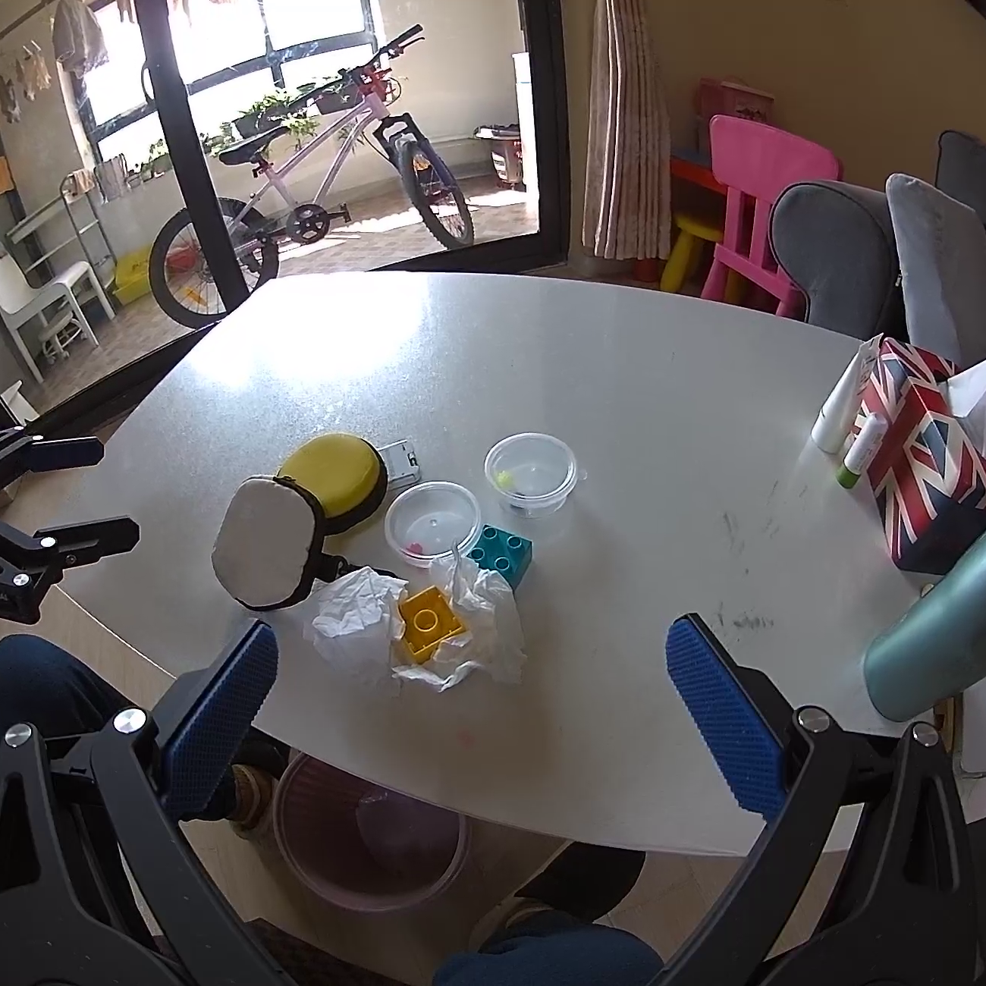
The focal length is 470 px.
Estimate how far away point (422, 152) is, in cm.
134.5
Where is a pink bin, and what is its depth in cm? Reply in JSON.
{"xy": [372, 835], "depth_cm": 51.5}
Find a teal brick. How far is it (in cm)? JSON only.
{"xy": [500, 554], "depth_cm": 26.5}
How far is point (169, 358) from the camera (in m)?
1.260
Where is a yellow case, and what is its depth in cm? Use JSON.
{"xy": [337, 475], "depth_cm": 29.6}
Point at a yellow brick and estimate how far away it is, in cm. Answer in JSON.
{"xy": [428, 623], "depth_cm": 24.7}
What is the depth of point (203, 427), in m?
0.412
